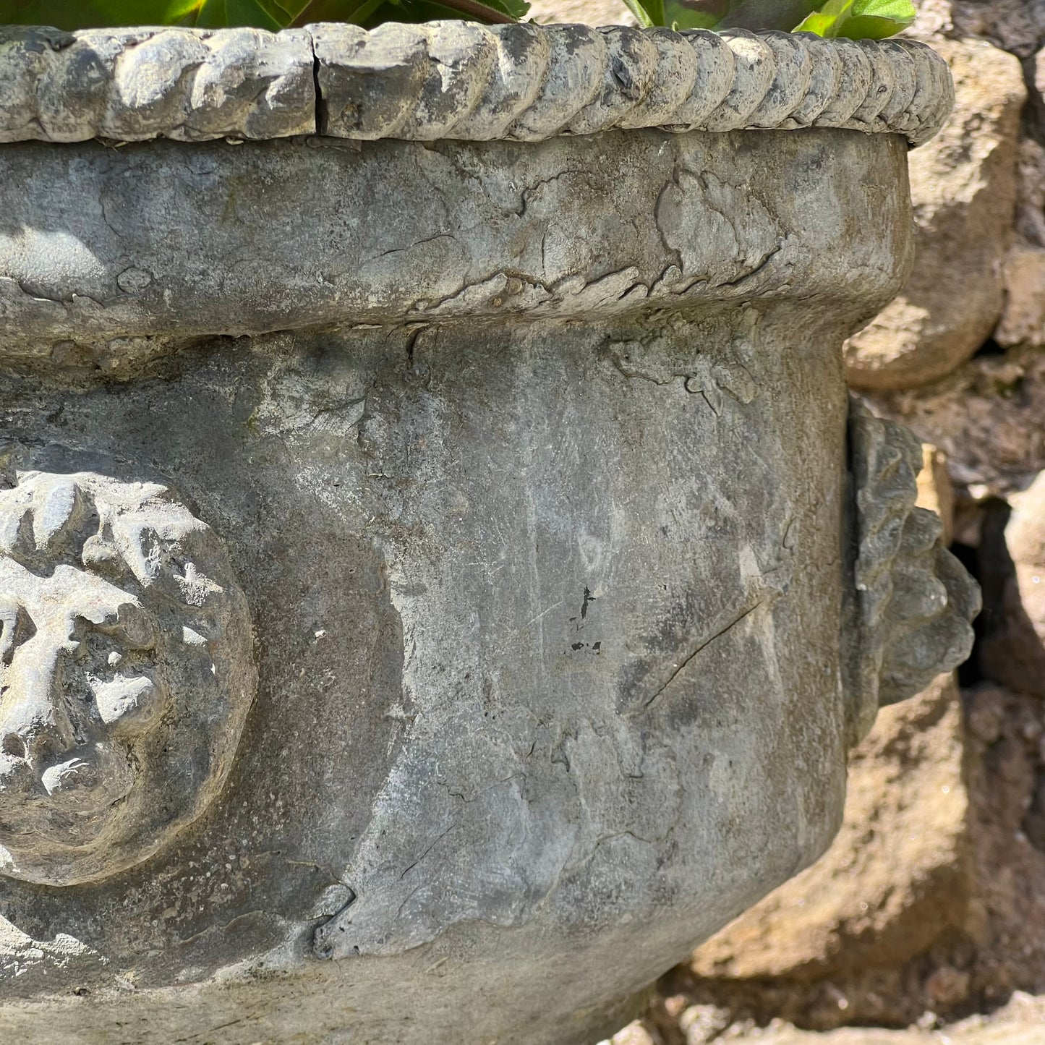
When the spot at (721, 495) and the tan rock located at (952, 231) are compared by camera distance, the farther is the tan rock located at (952, 231).
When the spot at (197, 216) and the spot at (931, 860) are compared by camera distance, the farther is the spot at (931, 860).
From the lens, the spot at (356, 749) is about 21.2 inches away.
